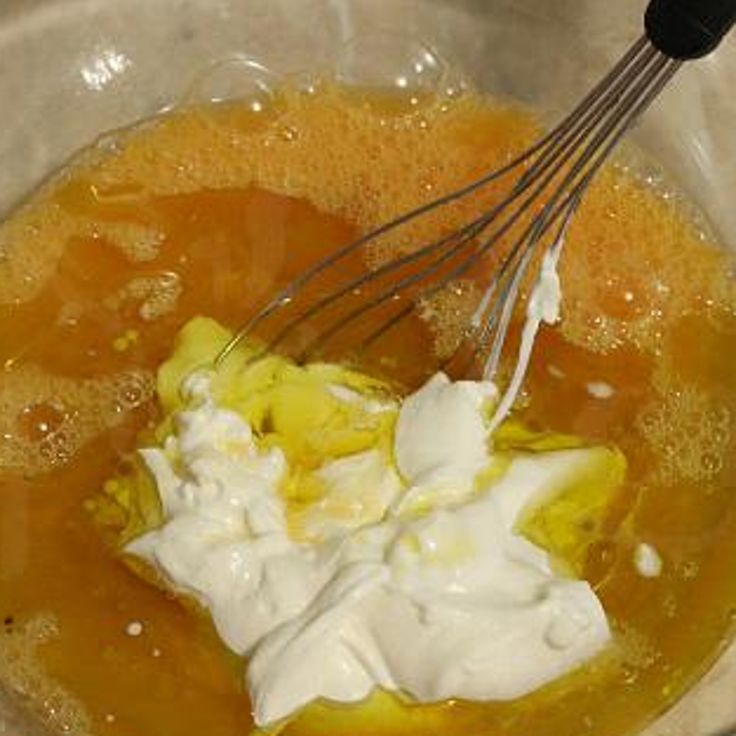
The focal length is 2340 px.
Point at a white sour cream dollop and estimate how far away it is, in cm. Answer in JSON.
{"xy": [375, 558], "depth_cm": 39.0}
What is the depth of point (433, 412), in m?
0.406
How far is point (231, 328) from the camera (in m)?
0.446
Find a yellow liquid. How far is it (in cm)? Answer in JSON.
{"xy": [224, 255], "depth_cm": 45.5}
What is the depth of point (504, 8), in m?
0.473
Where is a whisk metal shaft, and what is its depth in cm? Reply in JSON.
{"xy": [480, 236], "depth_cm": 45.6}
